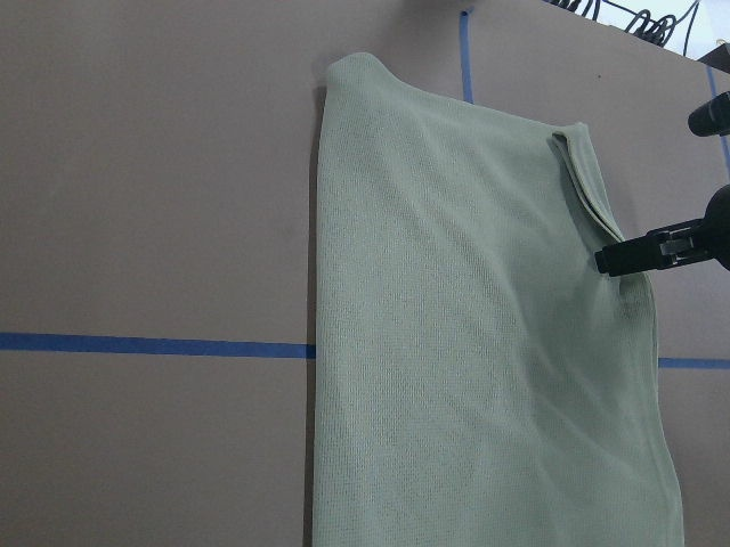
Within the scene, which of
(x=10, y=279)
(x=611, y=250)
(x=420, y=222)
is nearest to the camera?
(x=10, y=279)

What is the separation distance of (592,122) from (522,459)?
0.37 meters

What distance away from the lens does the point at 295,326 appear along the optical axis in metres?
0.38

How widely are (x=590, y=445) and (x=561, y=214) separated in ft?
0.70

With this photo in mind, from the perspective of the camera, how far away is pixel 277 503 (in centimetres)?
34.1

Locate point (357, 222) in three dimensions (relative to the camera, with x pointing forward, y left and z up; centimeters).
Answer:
(41.7, 0.6, 4.2)

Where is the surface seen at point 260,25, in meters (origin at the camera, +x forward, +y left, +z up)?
(0.429, 0.085, 0.204)

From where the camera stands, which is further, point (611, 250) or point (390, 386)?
point (611, 250)

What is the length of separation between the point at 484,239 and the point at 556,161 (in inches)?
5.23

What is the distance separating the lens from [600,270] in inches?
19.91

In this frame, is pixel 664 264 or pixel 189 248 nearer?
pixel 189 248

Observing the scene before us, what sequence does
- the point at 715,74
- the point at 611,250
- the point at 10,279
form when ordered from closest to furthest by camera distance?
the point at 10,279, the point at 611,250, the point at 715,74

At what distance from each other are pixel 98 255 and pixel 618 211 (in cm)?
48.8

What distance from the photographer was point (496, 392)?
0.43 m

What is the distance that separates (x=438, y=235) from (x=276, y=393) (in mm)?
189

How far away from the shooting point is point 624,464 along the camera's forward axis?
46.3cm

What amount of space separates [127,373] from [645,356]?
0.46 metres

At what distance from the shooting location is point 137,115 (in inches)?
14.50

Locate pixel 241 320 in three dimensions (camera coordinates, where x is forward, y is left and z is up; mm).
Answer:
(361, 85, -30)

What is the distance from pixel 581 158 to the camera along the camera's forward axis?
53.8 centimetres

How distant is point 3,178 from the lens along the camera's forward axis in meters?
0.32

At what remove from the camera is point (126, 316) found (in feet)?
1.09

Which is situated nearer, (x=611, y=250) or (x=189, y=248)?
(x=189, y=248)
